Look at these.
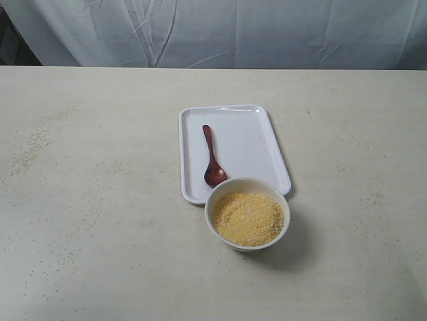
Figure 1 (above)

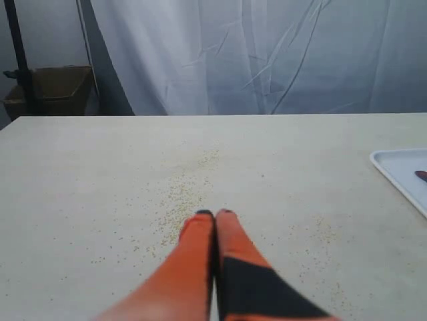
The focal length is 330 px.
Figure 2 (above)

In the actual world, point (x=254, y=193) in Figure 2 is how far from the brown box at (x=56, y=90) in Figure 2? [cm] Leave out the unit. 64.2
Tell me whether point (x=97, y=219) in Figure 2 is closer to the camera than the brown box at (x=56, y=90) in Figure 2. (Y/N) Y
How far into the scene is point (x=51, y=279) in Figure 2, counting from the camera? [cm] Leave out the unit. 33.7
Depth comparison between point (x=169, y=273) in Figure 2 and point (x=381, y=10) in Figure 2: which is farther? point (x=381, y=10) in Figure 2
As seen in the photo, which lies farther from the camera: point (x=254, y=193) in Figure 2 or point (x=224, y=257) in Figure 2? point (x=254, y=193) in Figure 2
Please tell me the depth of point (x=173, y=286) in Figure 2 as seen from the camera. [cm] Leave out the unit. 7.0
